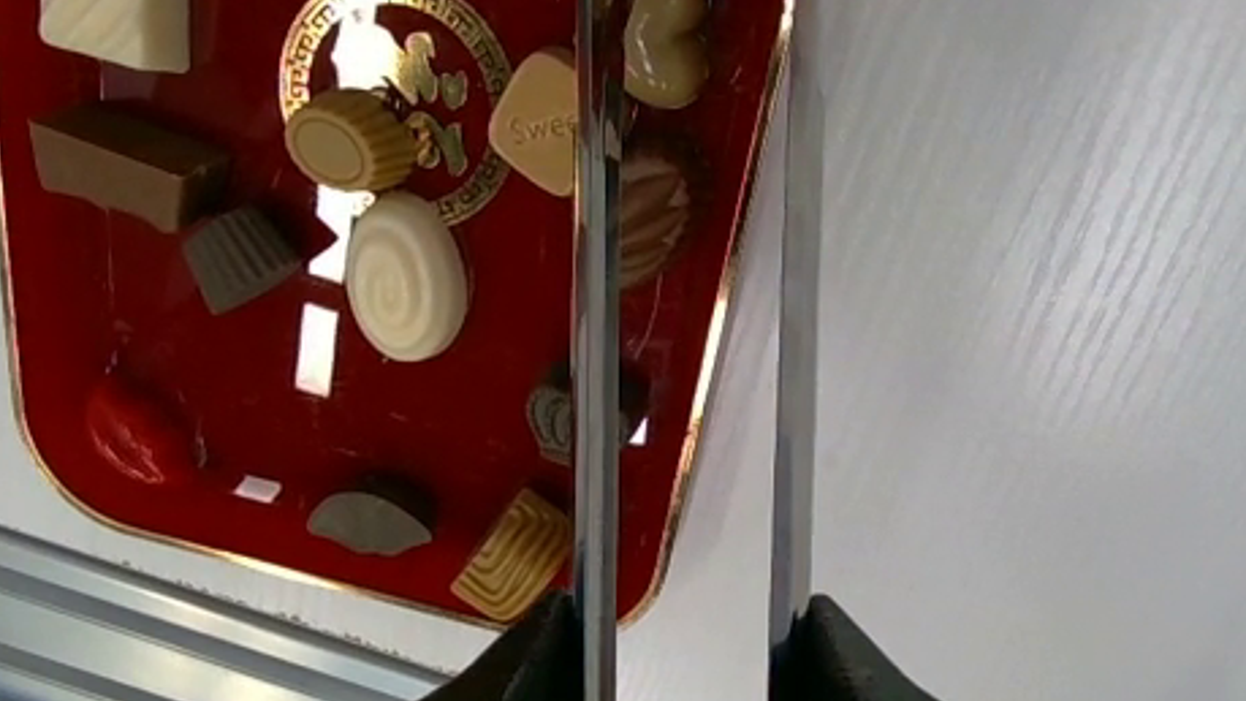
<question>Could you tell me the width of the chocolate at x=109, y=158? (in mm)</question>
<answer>21mm</answer>
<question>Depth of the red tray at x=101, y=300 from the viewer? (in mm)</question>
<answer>264mm</answer>
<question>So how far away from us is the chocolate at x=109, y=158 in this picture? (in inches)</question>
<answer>8.9in</answer>
